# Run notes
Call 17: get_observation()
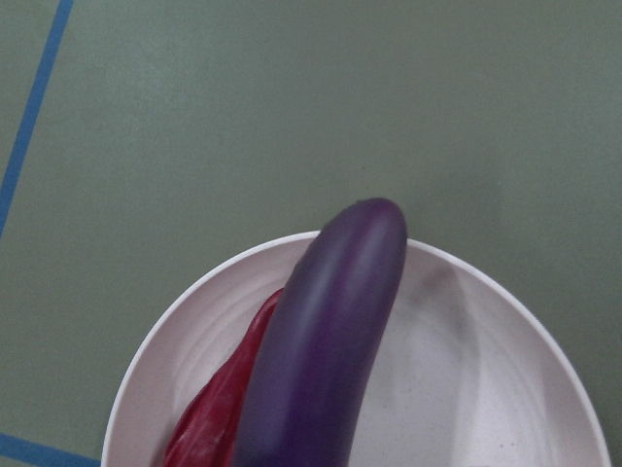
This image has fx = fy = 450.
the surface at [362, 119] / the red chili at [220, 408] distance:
15.3 centimetres
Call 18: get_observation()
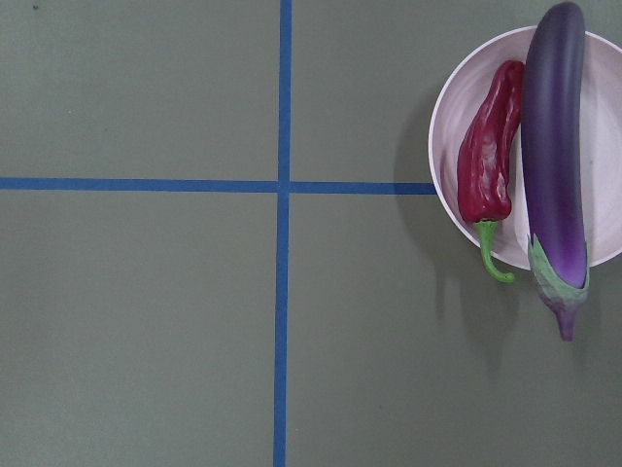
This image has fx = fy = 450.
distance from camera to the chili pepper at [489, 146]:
35.1 centimetres
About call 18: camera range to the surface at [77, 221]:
38.3 centimetres
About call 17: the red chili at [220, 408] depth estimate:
18.3 centimetres
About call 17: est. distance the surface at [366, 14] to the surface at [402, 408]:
20.1 centimetres
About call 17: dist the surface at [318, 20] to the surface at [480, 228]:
14.2 centimetres
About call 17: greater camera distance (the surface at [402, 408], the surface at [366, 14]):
the surface at [366, 14]
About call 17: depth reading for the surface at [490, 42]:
22.8 centimetres
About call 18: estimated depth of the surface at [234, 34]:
39.0 centimetres
